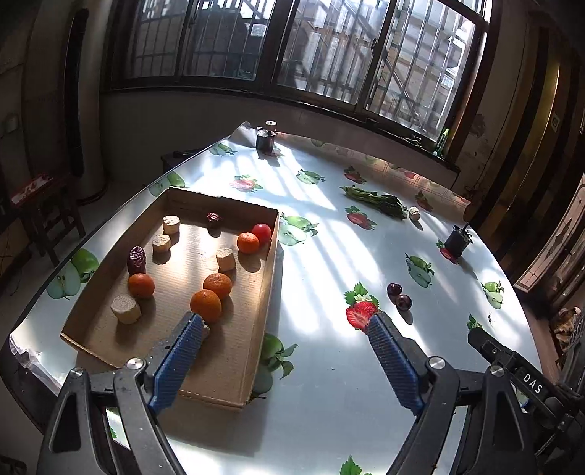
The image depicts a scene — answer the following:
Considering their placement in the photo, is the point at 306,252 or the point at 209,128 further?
the point at 209,128

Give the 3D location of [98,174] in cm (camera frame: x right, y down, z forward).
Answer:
(-157.5, -54.1, 137.9)

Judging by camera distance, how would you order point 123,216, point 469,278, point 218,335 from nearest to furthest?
point 218,335
point 123,216
point 469,278

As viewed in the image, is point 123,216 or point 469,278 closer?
point 123,216

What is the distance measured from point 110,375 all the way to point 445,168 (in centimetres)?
169.4

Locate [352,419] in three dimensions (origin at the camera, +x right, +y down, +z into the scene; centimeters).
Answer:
(6.6, 19.1, 18.7)

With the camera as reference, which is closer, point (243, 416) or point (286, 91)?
point (243, 416)

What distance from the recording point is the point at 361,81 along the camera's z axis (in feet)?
3.876

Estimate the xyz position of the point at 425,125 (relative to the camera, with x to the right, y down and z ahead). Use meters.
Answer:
(0.887, -0.753, 1.249)

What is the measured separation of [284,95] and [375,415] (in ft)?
5.108

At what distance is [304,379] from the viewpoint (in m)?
0.217

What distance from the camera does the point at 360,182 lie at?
694 millimetres

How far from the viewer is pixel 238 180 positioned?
51.8 centimetres

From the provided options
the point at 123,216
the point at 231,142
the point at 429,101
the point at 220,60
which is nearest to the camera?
the point at 123,216

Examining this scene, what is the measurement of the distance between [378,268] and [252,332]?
0.827ft

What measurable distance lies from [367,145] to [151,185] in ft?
4.103

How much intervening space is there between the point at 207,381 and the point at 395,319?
267 millimetres

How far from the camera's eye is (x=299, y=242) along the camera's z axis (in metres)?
0.395

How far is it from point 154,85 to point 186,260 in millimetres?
1754

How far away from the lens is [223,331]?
0.774 ft

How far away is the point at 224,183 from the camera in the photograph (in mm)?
493

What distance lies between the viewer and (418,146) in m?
1.223

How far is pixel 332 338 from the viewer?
26.7 cm
